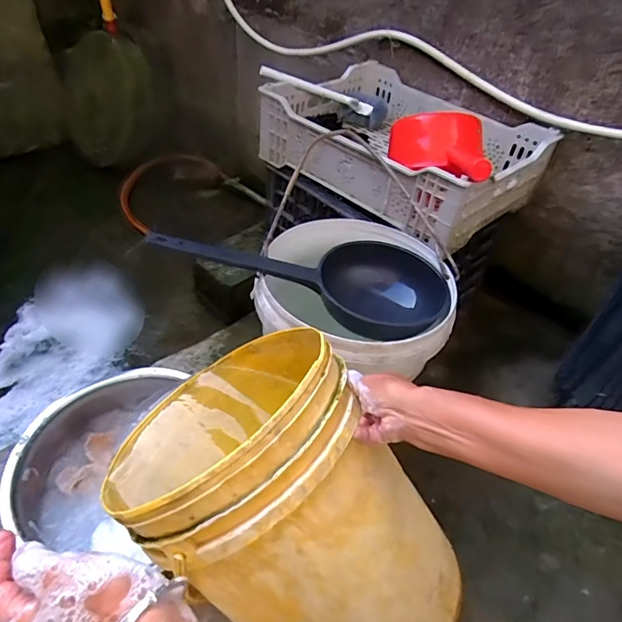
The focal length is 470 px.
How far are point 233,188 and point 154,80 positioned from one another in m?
0.52

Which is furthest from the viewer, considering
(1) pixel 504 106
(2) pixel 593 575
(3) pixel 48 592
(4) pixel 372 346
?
(1) pixel 504 106

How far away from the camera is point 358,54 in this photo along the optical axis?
1246 mm

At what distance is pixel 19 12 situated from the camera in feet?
5.87

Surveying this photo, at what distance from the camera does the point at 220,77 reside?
64.22 inches

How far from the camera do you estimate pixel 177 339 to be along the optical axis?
1.29 m

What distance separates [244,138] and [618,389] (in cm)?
145.5

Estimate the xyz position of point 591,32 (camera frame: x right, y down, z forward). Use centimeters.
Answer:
(53.6, -53.1, 91.3)

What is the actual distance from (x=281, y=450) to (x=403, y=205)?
0.61m

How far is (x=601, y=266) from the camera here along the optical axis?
1105 millimetres

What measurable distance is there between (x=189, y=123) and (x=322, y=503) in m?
1.81

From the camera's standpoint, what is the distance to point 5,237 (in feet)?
4.85

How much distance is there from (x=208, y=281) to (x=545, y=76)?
0.91m

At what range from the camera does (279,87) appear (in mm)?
1069

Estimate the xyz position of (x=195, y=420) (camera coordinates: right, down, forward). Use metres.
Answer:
(-0.161, 0.153, 0.658)

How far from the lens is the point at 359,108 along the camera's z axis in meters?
1.20

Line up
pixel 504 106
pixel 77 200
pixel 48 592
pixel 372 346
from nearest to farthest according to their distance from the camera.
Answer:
1. pixel 48 592
2. pixel 372 346
3. pixel 504 106
4. pixel 77 200

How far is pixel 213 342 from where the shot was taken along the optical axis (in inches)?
42.93

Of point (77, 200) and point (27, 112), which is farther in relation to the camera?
point (27, 112)

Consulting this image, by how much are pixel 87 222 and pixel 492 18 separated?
4.156 feet

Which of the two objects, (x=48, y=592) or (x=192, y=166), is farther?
(x=192, y=166)

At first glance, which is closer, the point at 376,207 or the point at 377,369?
the point at 377,369

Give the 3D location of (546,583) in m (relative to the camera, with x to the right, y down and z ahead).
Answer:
(0.392, 0.453, 0.790)
